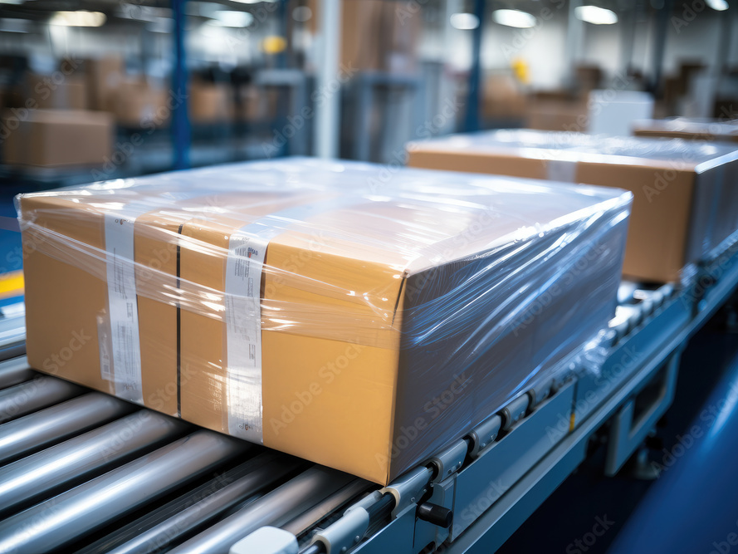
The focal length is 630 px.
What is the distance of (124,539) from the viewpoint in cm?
85

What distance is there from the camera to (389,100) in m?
6.34

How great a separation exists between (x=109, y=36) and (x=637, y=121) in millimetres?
15041

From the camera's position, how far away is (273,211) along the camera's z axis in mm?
1106

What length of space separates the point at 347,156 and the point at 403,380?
5.56 metres

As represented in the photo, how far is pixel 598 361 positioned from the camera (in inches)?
57.1

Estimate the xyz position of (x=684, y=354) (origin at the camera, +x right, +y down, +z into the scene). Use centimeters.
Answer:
(158, 39, 318)

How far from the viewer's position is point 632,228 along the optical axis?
6.22 feet

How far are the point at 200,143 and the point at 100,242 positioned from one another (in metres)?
9.89

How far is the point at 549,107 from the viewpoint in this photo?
10344 millimetres

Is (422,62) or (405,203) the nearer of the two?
(405,203)

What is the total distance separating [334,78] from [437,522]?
15.7 ft

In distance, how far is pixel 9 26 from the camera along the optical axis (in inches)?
427

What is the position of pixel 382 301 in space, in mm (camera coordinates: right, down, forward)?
(17, 32, 829)

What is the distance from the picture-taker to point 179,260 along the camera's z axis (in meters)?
1.00

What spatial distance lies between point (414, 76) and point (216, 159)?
3147 millimetres

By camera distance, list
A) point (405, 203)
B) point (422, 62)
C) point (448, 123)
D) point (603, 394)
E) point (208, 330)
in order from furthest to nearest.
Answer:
point (448, 123)
point (422, 62)
point (603, 394)
point (405, 203)
point (208, 330)

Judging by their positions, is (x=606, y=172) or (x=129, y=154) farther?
(x=129, y=154)

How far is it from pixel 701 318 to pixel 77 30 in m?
15.6

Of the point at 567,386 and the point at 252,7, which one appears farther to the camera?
the point at 252,7

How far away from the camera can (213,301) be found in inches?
38.2

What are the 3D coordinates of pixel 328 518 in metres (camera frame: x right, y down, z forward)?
(-0.06, 0.34, 0.90)

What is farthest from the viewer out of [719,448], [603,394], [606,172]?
[719,448]
